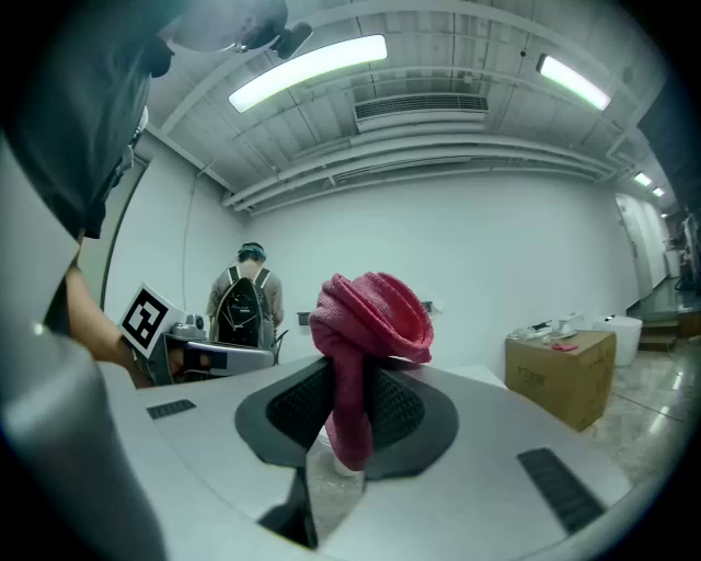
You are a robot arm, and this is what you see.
I need to know if the spot at (345,213) is closer than 3 metres to the camera. (yes/no) -> yes
how far away is the spot at (422,267) from the camera in this shot -> 1.49 metres
Estimate depth: the spot at (484,266). -> 1.34 metres
What depth would a depth sensor at the camera report for the spot at (469,297)? -> 1.33 metres
Of the spot at (269,134) and the spot at (312,183), which one is farther from the camera? -> the spot at (312,183)
The spot at (368,175) is how far from the camera? -> 1.76 metres
